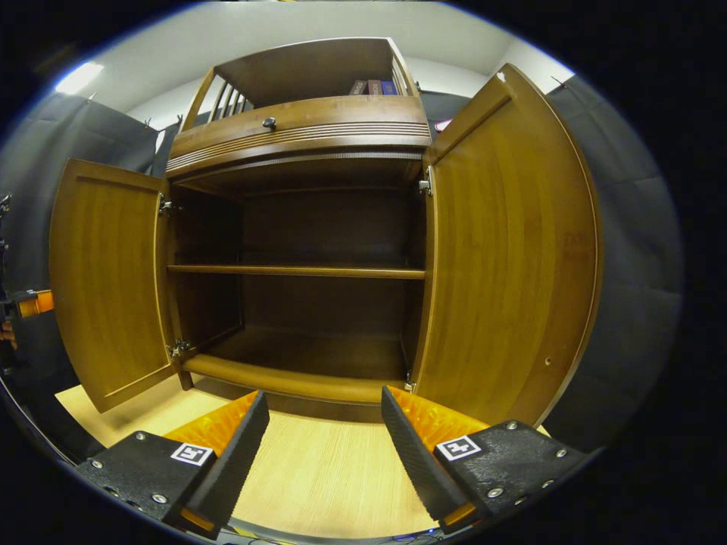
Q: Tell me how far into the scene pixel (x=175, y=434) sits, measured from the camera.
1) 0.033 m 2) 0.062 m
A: 2)
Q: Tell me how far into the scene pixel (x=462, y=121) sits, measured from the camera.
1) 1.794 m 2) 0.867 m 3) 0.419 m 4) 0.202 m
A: 4)
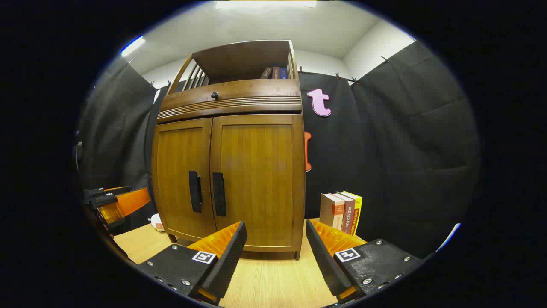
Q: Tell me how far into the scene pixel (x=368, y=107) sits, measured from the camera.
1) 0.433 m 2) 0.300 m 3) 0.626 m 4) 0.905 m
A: 4)
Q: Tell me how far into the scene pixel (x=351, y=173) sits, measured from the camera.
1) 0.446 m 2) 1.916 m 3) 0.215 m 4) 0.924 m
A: 4)
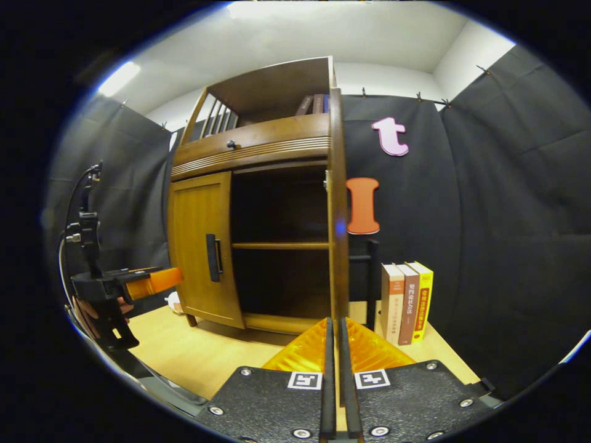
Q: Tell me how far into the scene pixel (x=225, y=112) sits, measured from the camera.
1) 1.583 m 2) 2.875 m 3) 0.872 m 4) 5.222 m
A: 3)
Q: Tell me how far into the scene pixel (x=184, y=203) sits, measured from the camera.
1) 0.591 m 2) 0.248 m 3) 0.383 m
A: 1)
